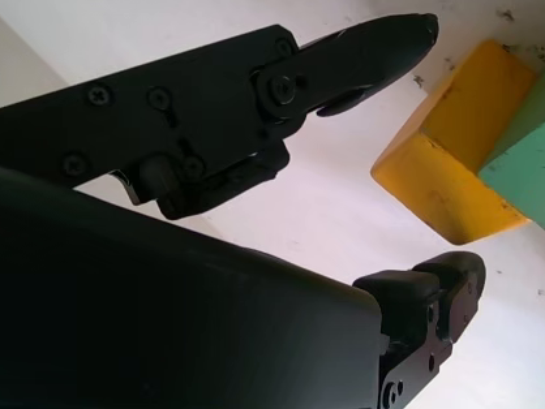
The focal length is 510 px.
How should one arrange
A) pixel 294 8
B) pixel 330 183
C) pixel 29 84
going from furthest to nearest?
pixel 29 84, pixel 330 183, pixel 294 8

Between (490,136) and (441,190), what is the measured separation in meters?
0.026

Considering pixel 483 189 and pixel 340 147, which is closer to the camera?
pixel 483 189

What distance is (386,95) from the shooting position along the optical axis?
0.235 metres

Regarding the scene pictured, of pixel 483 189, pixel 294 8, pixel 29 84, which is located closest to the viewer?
pixel 483 189

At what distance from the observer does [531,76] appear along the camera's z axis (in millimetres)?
165

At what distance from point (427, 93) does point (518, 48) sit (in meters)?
0.053

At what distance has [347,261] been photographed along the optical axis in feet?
1.523

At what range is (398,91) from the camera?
22.6 centimetres

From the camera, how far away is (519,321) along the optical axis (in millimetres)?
321

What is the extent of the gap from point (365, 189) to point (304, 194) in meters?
0.088

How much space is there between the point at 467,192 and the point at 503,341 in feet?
0.821

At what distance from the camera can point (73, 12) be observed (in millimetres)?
432

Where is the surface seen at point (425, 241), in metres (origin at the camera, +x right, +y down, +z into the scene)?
(0.100, 0.024, 0.327)

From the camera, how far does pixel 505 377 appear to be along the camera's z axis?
41.0 centimetres

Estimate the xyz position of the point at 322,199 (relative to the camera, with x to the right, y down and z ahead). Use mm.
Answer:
(39, -4, 391)

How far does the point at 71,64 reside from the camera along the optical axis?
22.15 inches

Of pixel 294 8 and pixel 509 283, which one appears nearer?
pixel 294 8

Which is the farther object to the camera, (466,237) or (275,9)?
(275,9)

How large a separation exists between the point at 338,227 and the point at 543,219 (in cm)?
27.0

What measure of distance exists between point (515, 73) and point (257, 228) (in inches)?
17.30

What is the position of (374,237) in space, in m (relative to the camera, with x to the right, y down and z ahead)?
(0.077, 0.025, 0.380)

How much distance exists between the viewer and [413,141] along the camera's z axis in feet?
0.526
